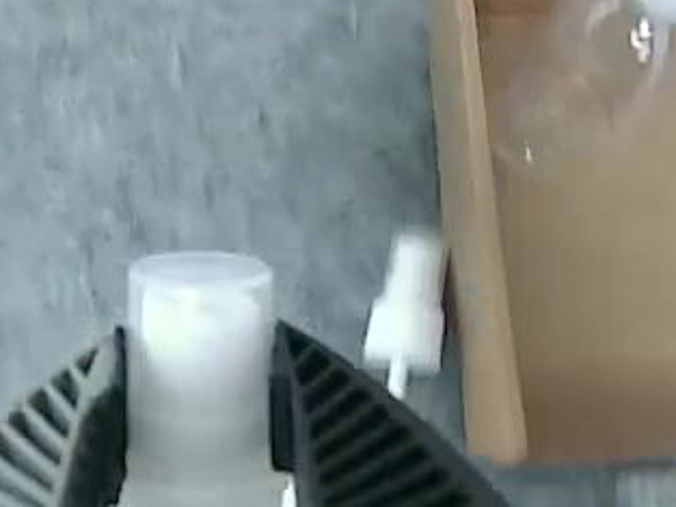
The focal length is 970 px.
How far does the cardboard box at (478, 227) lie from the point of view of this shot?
0.312m.
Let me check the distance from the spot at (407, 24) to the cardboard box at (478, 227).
0.121m.
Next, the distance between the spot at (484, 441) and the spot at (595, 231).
0.103m.
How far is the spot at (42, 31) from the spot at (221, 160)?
0.095m.
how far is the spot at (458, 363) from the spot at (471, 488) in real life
0.247m.
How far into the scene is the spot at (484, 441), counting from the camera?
0.312m.
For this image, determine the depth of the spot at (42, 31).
0.392m.
